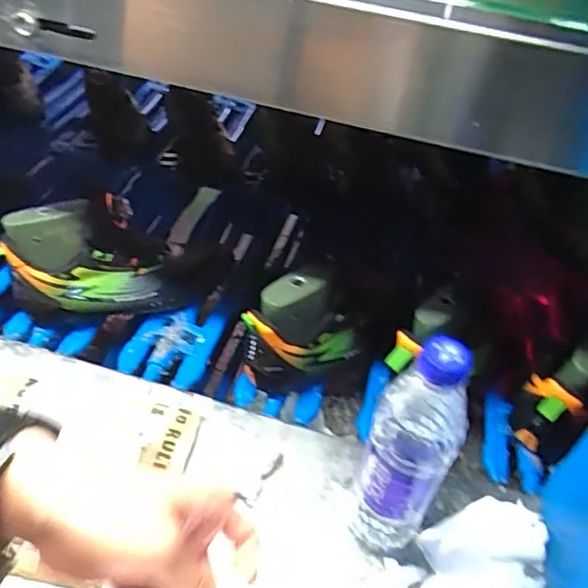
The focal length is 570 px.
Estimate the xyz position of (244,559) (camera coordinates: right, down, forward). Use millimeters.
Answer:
(-25, 133, 285)

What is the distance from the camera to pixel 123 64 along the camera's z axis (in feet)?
1.388

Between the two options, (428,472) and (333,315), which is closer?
(428,472)

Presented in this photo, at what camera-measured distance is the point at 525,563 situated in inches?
19.62

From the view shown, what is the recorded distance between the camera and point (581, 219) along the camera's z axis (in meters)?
0.763

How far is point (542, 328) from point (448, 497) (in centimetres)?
28.7

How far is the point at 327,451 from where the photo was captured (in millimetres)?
564

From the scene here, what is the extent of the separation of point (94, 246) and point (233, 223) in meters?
0.397

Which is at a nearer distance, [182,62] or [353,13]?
[353,13]

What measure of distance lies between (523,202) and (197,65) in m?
0.555

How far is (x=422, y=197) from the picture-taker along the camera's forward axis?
89.6cm

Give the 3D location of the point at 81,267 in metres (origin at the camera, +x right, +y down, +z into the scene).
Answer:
(-0.239, -0.030, 0.642)

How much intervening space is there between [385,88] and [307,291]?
241 mm

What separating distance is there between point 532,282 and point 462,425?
1.644ft

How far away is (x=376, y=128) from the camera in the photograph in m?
0.407

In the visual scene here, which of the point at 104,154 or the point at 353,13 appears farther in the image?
the point at 104,154

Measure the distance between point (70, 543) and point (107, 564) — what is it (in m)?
0.018

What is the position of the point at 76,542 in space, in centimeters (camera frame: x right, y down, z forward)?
(-9.3, 10.6, 24.4)

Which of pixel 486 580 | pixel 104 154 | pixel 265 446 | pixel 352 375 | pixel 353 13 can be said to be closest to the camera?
pixel 353 13

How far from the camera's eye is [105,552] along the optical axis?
24.3 cm

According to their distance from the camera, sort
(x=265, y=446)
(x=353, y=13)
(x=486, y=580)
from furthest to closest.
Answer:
(x=265, y=446) > (x=486, y=580) > (x=353, y=13)

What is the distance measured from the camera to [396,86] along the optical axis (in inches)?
15.01

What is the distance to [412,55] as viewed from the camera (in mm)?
365
